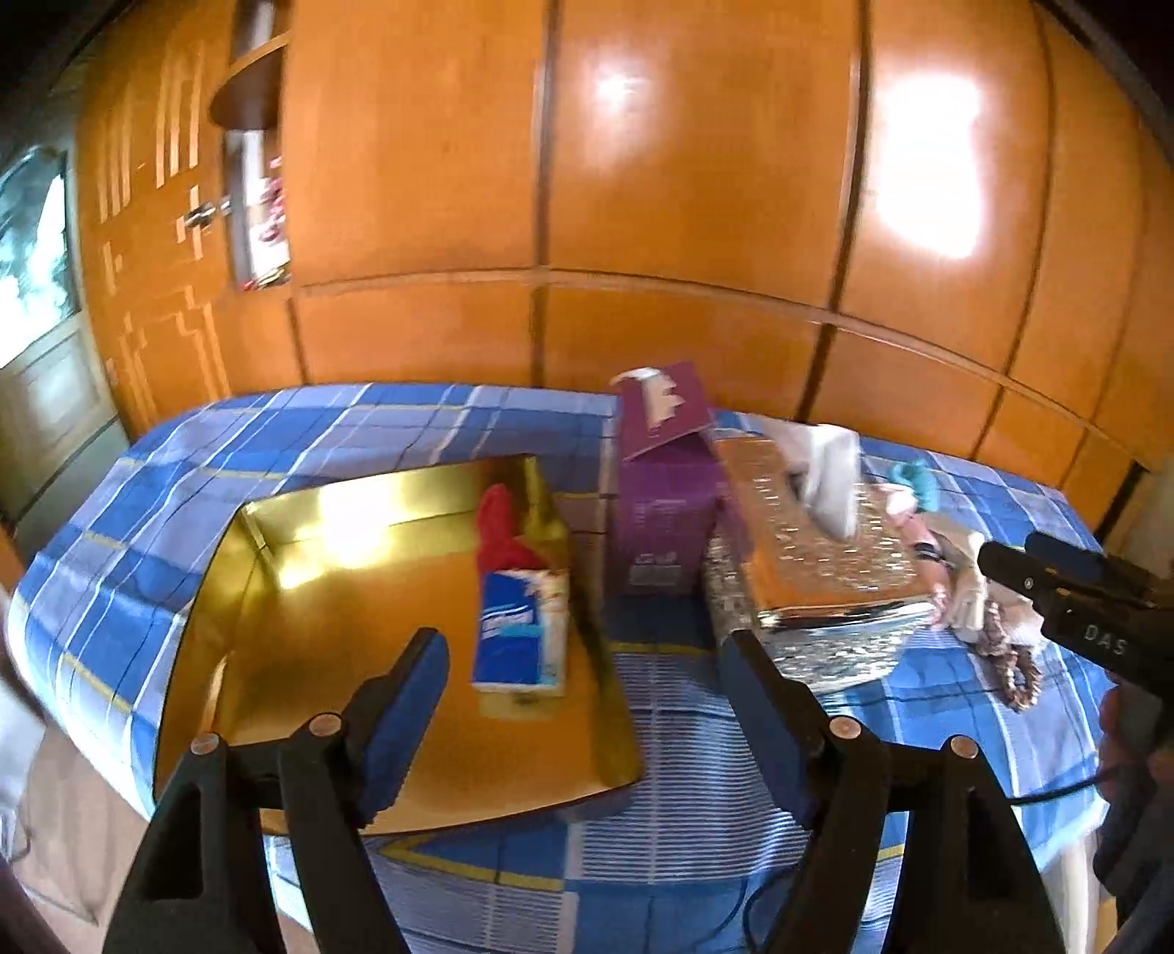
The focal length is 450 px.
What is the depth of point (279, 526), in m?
0.339
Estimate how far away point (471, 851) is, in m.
0.181
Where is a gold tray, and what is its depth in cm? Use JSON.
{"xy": [320, 584], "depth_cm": 31.8}
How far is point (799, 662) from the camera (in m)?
0.217
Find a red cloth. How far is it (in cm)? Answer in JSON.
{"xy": [499, 551], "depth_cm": 30.8}
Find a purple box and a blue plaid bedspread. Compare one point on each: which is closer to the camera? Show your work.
Purple box: pixel (666, 508), depth ≈ 27.0 cm
Blue plaid bedspread: pixel (662, 875), depth ≈ 17.4 cm
Comparison: 17.4 < 27.0
Closer: blue plaid bedspread
